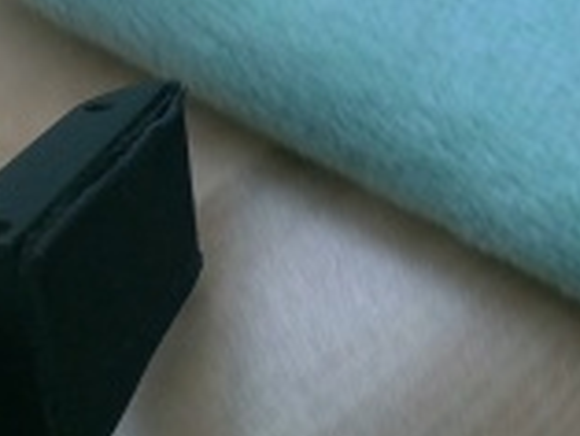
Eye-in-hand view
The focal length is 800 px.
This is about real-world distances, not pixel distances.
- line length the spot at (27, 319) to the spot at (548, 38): 0.070 meters
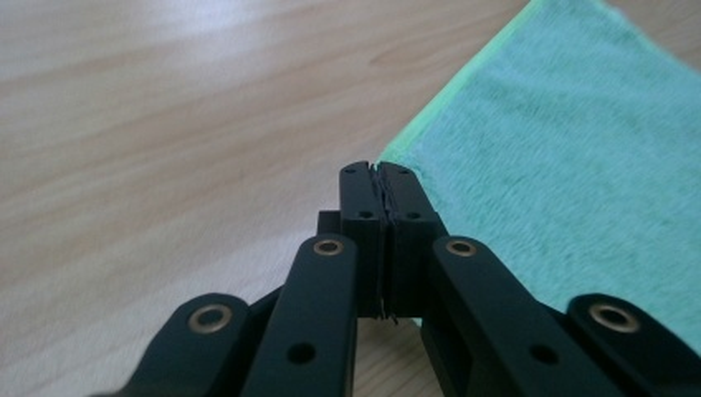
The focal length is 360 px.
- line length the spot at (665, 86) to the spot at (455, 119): 0.139 meters
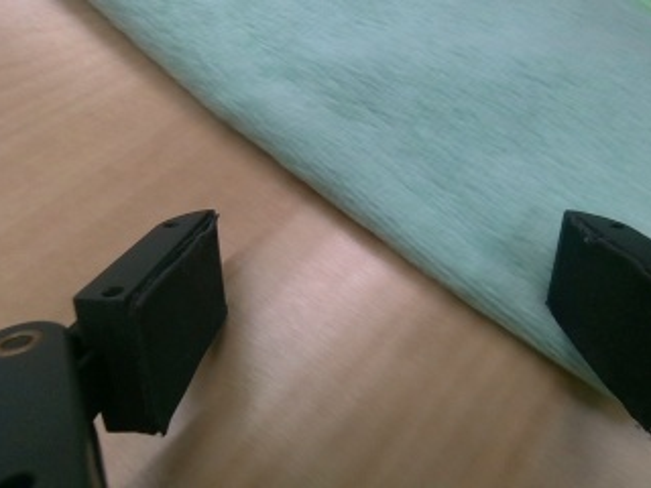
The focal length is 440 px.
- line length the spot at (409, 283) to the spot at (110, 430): 0.067 meters
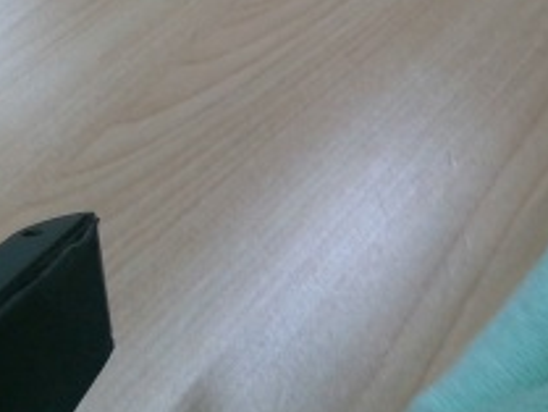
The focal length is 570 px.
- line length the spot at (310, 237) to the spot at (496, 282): 0.051 meters
